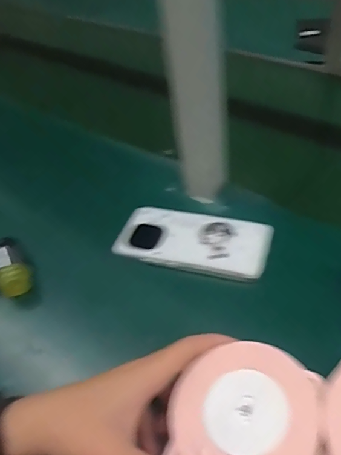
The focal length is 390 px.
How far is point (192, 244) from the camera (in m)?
0.43
